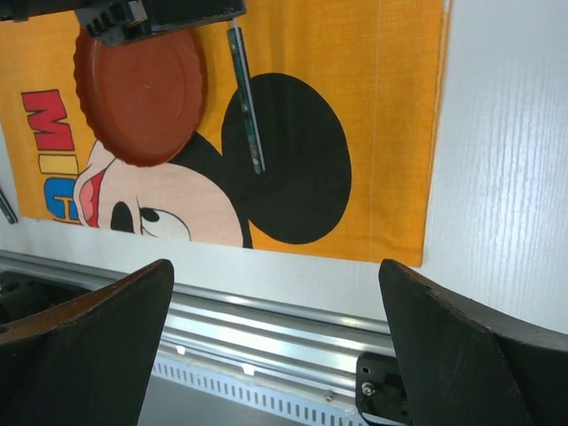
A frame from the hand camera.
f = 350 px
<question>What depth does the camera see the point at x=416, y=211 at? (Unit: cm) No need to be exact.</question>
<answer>30 cm</answer>
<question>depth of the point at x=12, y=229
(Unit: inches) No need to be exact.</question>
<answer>22 in</answer>
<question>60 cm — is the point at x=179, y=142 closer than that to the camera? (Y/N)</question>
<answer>Y</answer>
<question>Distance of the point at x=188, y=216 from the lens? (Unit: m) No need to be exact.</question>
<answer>0.40 m</answer>
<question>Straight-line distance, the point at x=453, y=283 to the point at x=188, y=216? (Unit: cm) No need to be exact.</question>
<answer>28 cm</answer>
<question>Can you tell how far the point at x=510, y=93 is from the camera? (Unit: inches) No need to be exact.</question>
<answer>10 in</answer>
